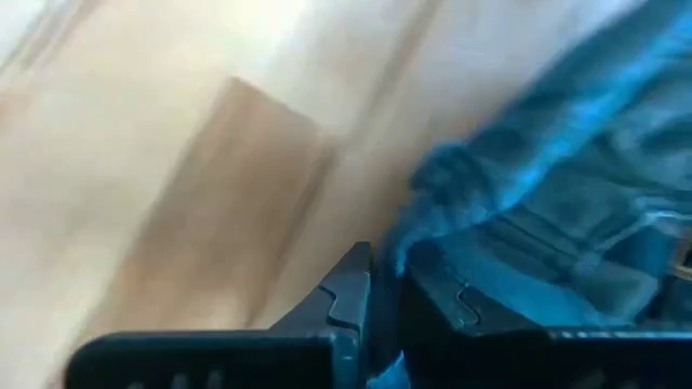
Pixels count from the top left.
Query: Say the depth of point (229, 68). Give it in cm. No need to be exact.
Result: 10 centimetres.
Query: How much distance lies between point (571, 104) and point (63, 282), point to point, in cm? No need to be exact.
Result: 15 centimetres.
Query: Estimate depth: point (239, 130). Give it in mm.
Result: 101 millimetres.
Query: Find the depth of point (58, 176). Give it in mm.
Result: 93 millimetres.
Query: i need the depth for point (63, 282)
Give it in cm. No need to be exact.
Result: 9 centimetres.
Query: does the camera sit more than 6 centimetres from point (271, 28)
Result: Yes.
